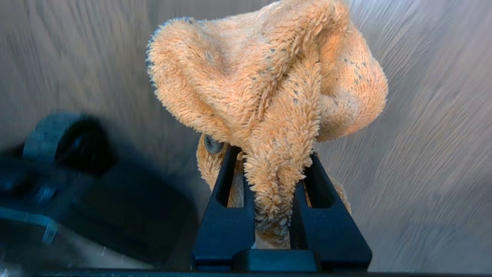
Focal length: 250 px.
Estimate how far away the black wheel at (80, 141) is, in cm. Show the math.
Physical size ≈ 12.9 cm
Opposite edges: (32, 131), (108, 148)
Size in pixels = √((108 - 32)² + (148 - 131)²) = 78 px
Depth = focal length · physical size / size in pixels = 250 · 12.9 / 78 = 41.3 cm
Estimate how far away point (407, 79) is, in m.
0.363
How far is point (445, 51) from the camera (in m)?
0.339
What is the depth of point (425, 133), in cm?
41.6
